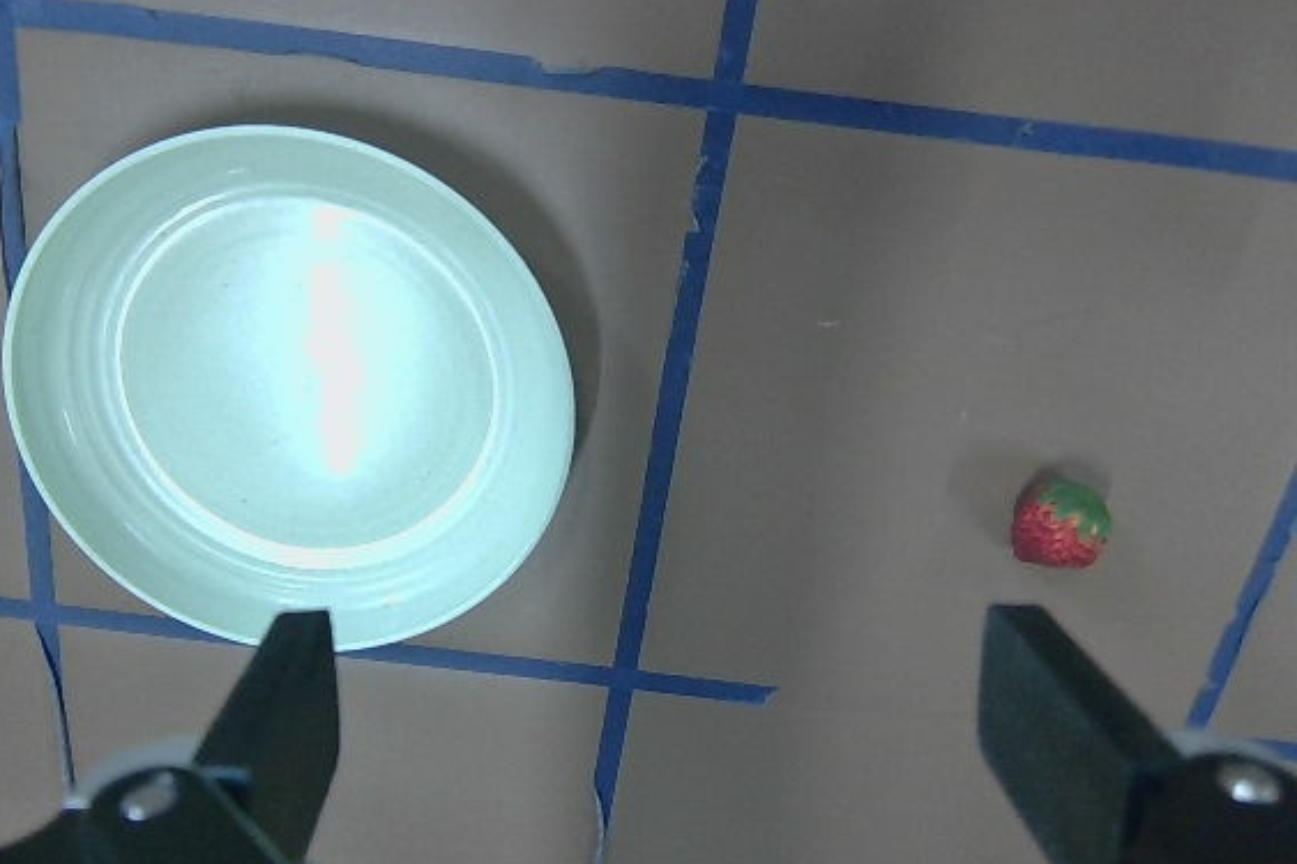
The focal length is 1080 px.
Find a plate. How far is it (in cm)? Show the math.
Position in the image: (286, 369)
Edge pixels: (5, 366), (572, 406)
Size in pixels = √((572 - 5)² + (406 - 366)²) = 568 px
Actual size ≈ 19.5 cm
Depth = focal length · actual size / size in pixels = 1080 · 19.5 / 568 = 37.1 cm
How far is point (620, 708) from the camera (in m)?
0.448
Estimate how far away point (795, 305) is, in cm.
37.9
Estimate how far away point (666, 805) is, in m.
0.467
